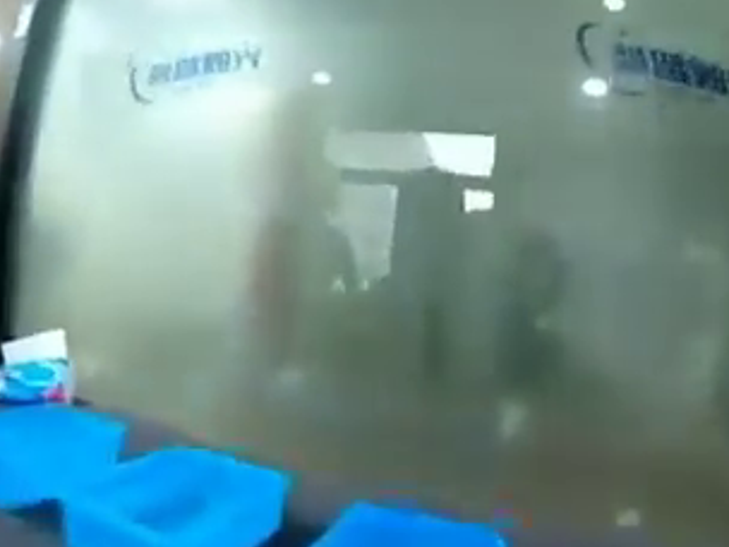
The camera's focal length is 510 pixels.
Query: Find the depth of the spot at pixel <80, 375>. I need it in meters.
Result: 0.715m from the camera.
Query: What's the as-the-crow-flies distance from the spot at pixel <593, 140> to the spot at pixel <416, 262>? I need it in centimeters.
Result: Just about 25.1cm.
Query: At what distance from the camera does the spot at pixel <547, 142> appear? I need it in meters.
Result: Roughly 0.531m from the viewpoint.
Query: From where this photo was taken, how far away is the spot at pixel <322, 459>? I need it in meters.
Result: The depth is 0.580m.
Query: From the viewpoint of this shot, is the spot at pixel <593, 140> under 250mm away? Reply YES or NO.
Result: NO
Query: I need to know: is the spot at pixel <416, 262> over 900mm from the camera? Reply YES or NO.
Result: NO
